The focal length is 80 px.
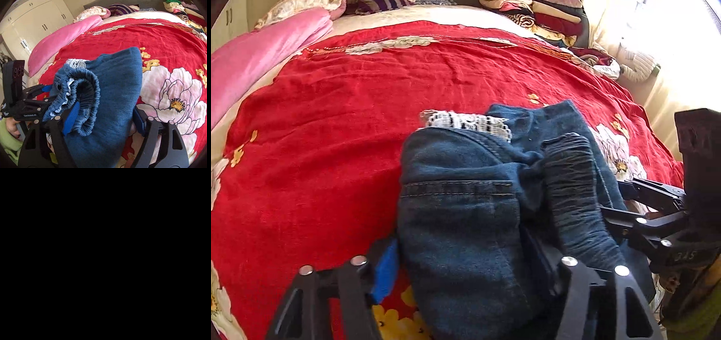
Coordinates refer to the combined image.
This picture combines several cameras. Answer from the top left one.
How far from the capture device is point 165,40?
164 mm

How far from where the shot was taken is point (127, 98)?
0.093 m

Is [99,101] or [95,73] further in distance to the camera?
[95,73]

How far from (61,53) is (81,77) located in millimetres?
401

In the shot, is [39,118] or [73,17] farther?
[73,17]

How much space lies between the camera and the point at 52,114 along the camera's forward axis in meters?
0.096

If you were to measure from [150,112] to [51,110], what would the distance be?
0.142 meters

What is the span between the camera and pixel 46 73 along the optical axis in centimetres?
33.0

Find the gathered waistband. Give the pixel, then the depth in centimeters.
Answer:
(82,98), 11.2 centimeters

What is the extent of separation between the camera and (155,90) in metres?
0.099

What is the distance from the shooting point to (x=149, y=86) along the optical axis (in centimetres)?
10.6

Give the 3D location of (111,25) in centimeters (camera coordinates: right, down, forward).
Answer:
(5.3, -38.8, 44.5)

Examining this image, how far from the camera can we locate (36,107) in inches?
3.61

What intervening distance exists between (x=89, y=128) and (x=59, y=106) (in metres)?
0.054

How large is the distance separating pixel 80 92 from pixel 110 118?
0.059 meters

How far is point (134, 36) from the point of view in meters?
0.224

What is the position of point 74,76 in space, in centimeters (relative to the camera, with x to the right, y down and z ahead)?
(-4.4, -1.0, 11.7)

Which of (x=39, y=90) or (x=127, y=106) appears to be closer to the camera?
(x=127, y=106)
